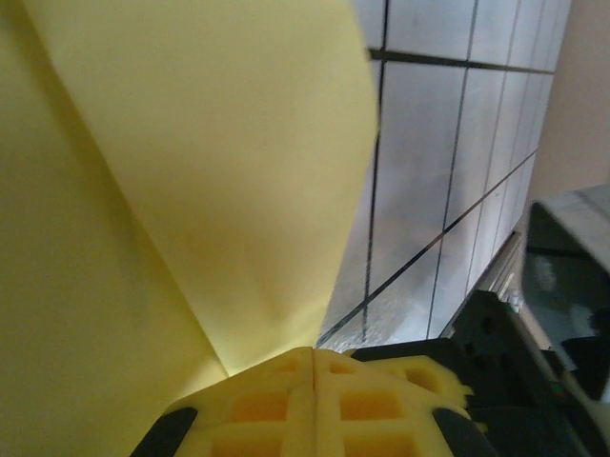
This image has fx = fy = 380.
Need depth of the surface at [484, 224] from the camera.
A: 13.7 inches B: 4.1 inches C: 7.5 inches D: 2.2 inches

A

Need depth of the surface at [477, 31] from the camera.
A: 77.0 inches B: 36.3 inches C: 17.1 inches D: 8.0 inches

D

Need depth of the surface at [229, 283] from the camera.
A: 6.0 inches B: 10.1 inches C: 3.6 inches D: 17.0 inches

C

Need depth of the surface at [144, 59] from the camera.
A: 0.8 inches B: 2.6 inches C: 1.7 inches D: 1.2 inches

B

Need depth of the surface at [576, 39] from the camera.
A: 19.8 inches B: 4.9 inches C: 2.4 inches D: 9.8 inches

A

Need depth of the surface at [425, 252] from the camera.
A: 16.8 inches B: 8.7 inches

B

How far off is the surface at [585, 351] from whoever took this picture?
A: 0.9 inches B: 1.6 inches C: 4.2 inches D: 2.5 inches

C

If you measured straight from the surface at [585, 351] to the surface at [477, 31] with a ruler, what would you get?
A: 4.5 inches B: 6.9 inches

B

